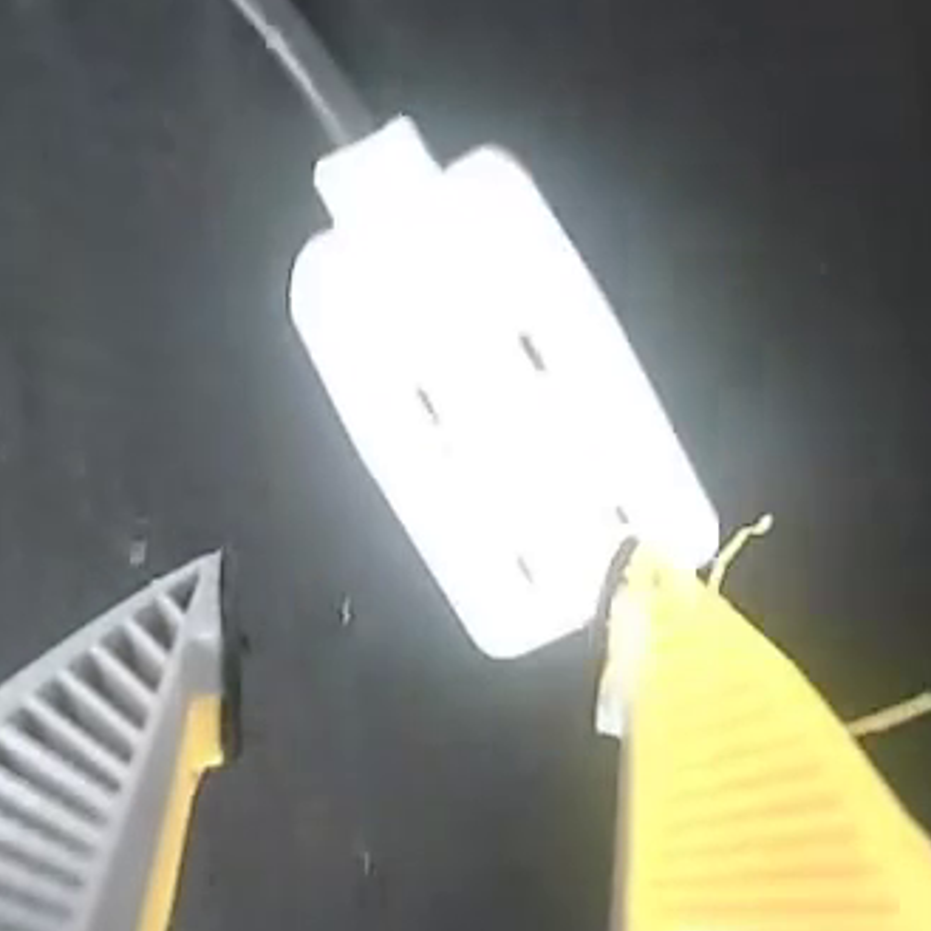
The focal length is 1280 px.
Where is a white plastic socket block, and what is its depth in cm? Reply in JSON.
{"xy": [468, 346], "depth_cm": 15.1}
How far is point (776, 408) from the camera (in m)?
0.157
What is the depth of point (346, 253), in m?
0.148
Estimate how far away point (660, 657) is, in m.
0.110
